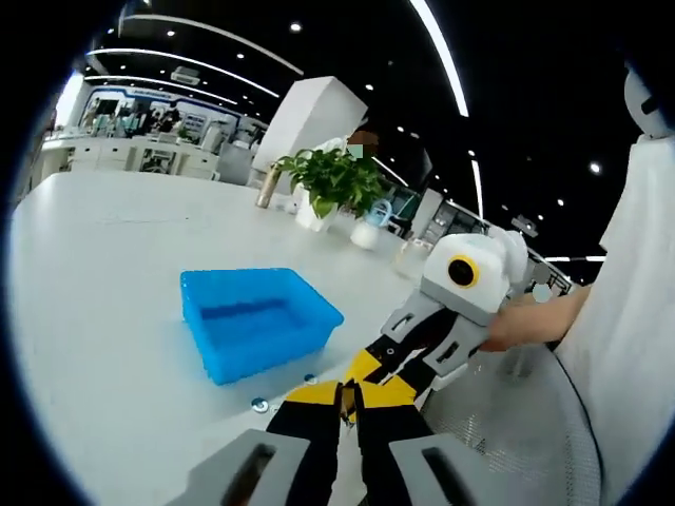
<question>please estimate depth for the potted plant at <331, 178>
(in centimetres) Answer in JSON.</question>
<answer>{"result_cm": 62}</answer>
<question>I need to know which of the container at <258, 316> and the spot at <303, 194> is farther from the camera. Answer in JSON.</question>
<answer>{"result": "spot at <303, 194>"}</answer>
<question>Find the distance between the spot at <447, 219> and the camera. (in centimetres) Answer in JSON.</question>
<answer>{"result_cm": 539}</answer>
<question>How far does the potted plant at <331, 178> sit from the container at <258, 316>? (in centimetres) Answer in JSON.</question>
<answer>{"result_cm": 49}</answer>
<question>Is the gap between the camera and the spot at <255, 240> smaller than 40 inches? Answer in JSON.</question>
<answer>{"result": true}</answer>
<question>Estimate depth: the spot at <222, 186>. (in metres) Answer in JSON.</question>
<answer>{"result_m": 0.86}</answer>
